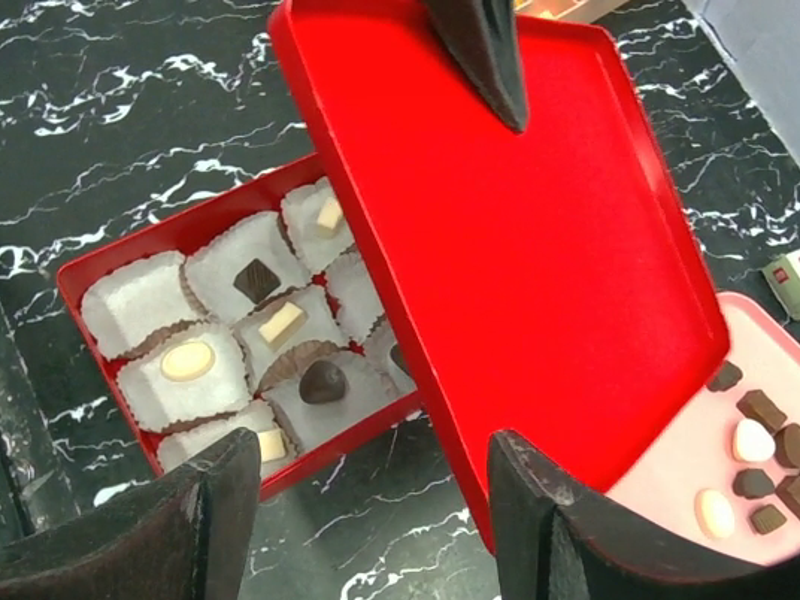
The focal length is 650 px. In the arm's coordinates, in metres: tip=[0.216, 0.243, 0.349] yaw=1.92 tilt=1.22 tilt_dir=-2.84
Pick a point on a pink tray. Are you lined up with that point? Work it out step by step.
Pink tray: pixel (685, 463)
Going straight down, the gripper lands at: (330, 546)
Offset right in the image ≈ 0.281 m
Offset up in the image ≈ 0.064 m
Image right, in the arm's axes = (cos(yaw), sin(yaw)) = (cos(1.92), sin(1.92)) = (-0.342, 0.940)
Image up, in the arm's axes = (-sin(yaw), cos(yaw)) = (-0.940, -0.342)
Move = offset right × image right + offset up × image up = 0.281 × (-0.342, 0.940) + 0.064 × (-0.940, -0.342) = (-0.156, 0.242) m
Goal = tip + move = (0.216, 0.243) + (-0.156, 0.242) = (0.060, 0.485) m
Distance to move = √((-0.156)² + 0.242²) = 0.288 m
Lined up (within 0.02 m)? 0.288 ≥ 0.02, so no
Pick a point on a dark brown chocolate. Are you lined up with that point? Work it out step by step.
Dark brown chocolate: pixel (255, 282)
Going straight down, the gripper lands at: (330, 546)
Offset right in the image ≈ -0.062 m
Offset up in the image ≈ 0.194 m
Image right, in the arm's axes = (cos(yaw), sin(yaw)) = (cos(1.92), sin(1.92)) = (-0.342, 0.940)
Image up, in the arm's axes = (-sin(yaw), cos(yaw)) = (-0.940, -0.342)
Move = offset right × image right + offset up × image up = -0.062 × (-0.342, 0.940) + 0.194 × (-0.940, -0.342) = (-0.161, -0.125) m
Goal = tip + move = (0.216, 0.243) + (-0.161, -0.125) = (0.055, 0.118) m
Distance to move = √((-0.161)² + (-0.125)²) = 0.204 m
Lined up (within 0.02 m)? 0.204 ≥ 0.02, so no
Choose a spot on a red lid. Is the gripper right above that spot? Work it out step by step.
Red lid: pixel (523, 238)
Going straight down, the gripper lands at: (330, 546)
Offset right in the image ≈ 0.069 m
Offset up in the image ≈ 0.105 m
Image right, in the arm's axes = (cos(yaw), sin(yaw)) = (cos(1.92), sin(1.92)) = (-0.342, 0.940)
Image up, in the arm's axes = (-sin(yaw), cos(yaw)) = (-0.940, -0.342)
Move = offset right × image right + offset up × image up = 0.069 × (-0.342, 0.940) + 0.105 × (-0.940, -0.342) = (-0.122, 0.029) m
Goal = tip + move = (0.216, 0.243) + (-0.122, 0.029) = (0.094, 0.272) m
Distance to move = √((-0.122)² + 0.029²) = 0.125 m
Lined up (within 0.02 m)? 0.125 ≥ 0.02, so no
